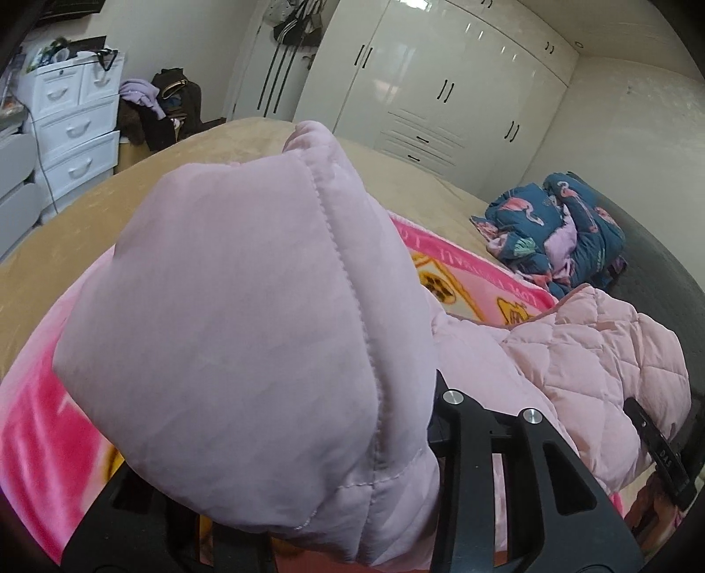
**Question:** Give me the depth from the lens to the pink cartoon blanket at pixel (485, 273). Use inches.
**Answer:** 27.1 in

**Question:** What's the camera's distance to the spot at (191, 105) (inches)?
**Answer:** 54.1 in

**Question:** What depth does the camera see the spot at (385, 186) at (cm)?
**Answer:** 97.6 cm

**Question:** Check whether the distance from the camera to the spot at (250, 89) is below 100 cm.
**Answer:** Nope

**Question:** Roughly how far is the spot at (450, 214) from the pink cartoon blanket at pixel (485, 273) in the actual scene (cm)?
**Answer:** 44.2 cm

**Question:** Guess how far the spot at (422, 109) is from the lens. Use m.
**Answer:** 2.060 m

